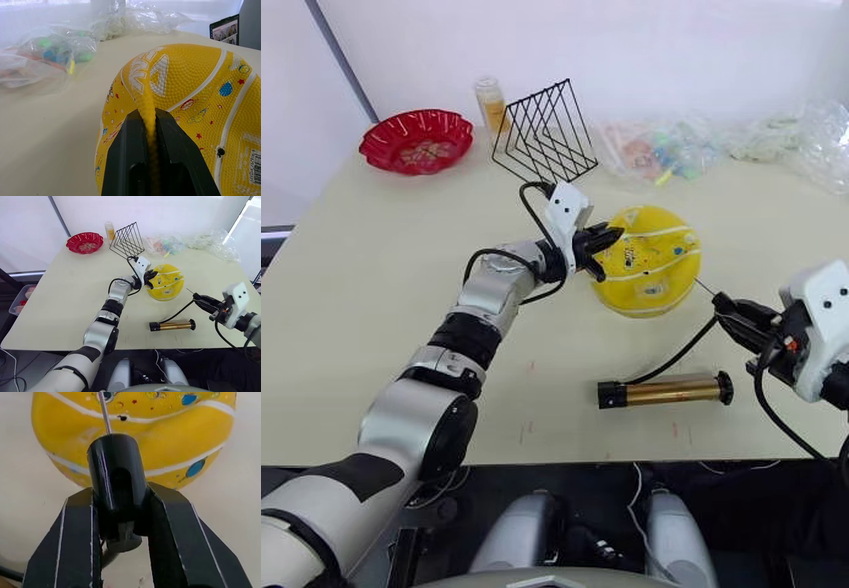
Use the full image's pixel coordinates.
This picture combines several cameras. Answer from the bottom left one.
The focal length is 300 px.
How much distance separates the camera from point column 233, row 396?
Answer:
21.6 centimetres
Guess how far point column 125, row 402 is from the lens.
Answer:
25.5 centimetres
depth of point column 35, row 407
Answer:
24.0 centimetres
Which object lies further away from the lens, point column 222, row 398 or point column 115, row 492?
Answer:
point column 222, row 398
